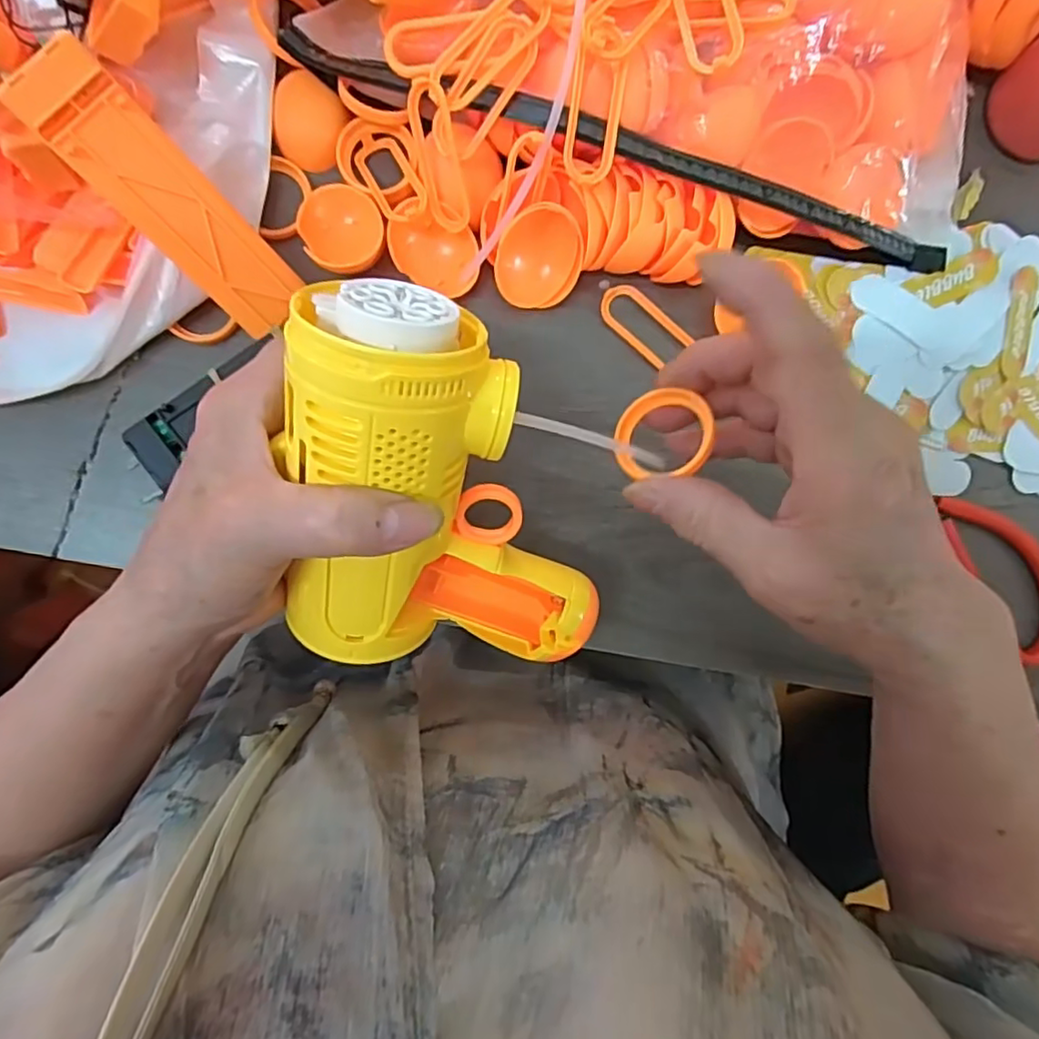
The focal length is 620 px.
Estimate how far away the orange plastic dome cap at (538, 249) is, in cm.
27.3
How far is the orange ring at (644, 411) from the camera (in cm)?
21.7
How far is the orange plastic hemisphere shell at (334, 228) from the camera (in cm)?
27.0
